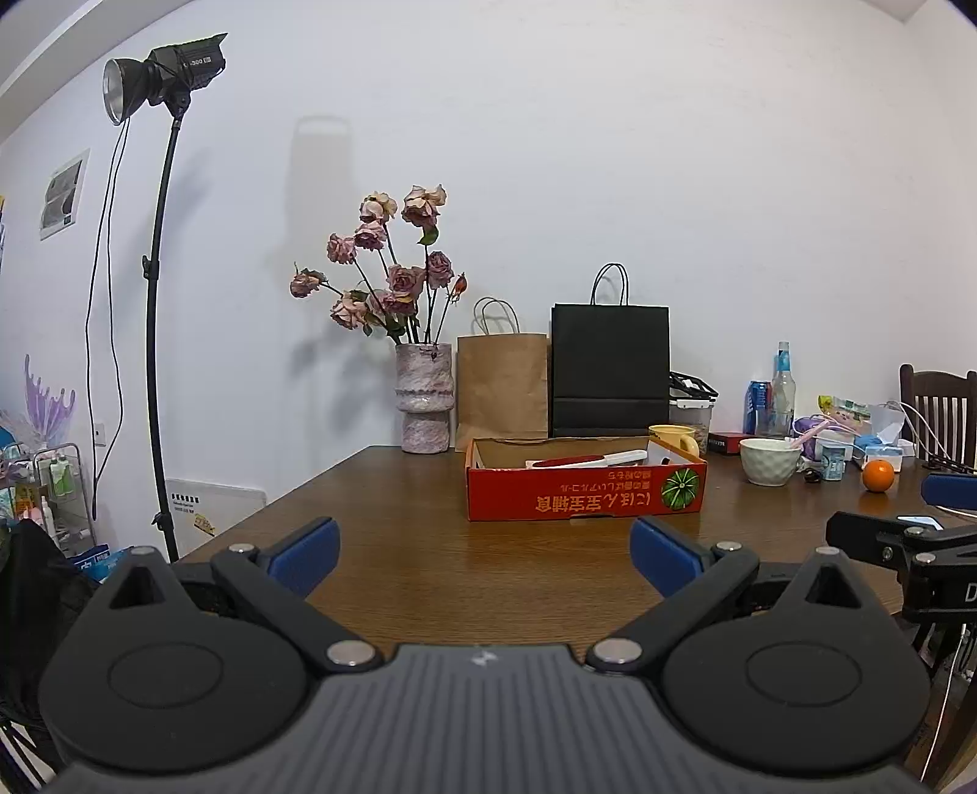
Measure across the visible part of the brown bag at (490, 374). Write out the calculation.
True size ≈ 20.7 cm
Edge pixels: (456, 374), (547, 376)
Size in pixels = sqrt((547 - 456)^2 + (376 - 374)^2) = 91 px
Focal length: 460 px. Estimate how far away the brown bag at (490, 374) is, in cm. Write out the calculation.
Distance from the camera = focal length * true size / size in pixels = 460 * 20.7 / 91 = 104.6 cm
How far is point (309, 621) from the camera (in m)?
0.066
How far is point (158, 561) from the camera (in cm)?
7.4
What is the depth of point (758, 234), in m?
0.968
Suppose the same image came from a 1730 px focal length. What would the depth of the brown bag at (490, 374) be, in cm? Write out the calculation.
Distance from the camera = focal length * true size / size in pixels = 1730 * 20.7 / 91 = 393.5 cm
